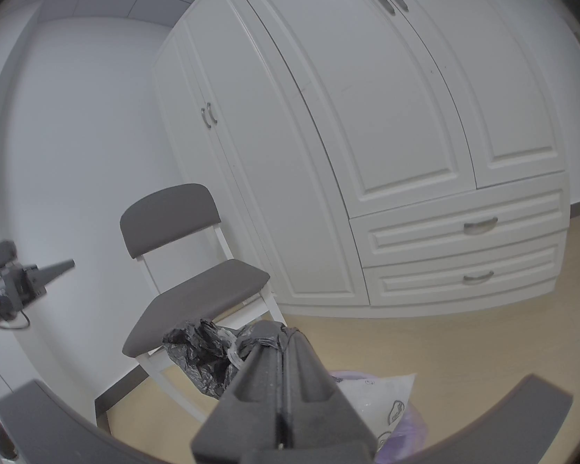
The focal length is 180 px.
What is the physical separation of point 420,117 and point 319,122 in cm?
29.1

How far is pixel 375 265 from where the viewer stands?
1.926ft

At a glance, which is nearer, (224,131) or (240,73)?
(240,73)

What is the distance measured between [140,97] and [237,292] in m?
1.481

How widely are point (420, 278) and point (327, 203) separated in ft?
1.344

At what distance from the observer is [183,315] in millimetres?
330

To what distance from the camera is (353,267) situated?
24.96 inches

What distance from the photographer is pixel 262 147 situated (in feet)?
2.059

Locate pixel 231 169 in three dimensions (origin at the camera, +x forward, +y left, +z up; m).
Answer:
(0.730, 0.246, 0.270)

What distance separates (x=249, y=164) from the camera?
681 mm

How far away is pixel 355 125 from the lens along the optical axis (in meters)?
0.465

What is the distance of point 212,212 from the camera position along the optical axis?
0.686 meters

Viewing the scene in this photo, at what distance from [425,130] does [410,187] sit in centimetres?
16.3

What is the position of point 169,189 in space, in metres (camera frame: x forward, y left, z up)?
(0.623, 0.479, 0.175)

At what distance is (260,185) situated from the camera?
2.274 ft

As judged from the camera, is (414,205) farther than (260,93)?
No

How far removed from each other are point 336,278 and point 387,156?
0.463 metres

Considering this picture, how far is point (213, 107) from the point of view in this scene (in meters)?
0.654

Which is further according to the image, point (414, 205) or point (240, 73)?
point (240, 73)

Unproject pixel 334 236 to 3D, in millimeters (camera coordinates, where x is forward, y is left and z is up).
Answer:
(626, -158, -14)

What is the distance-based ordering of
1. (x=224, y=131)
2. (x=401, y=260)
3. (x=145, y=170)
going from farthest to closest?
(x=145, y=170) > (x=224, y=131) > (x=401, y=260)

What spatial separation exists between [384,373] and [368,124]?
2.437 ft

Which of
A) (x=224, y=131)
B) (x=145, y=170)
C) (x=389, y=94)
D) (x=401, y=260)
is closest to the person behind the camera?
(x=389, y=94)
